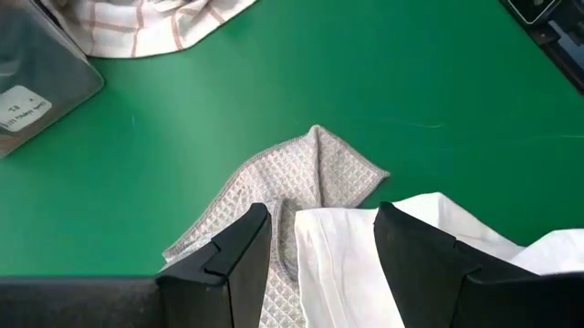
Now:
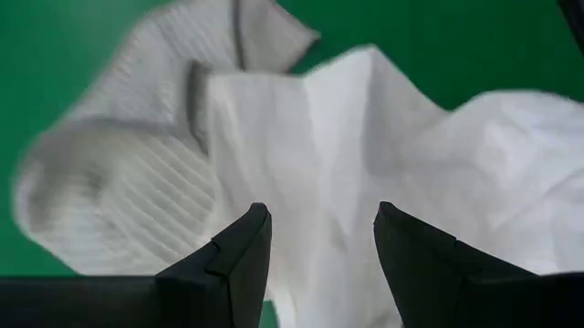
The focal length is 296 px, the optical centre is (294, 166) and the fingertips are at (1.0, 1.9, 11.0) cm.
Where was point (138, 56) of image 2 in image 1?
[241, 190]
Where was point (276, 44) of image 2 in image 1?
[350, 181]
